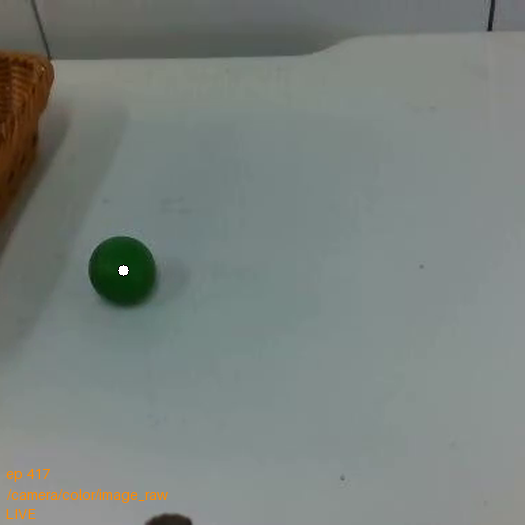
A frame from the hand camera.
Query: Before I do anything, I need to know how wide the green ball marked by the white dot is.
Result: 4.3 cm.
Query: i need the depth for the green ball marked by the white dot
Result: 52.4 cm.
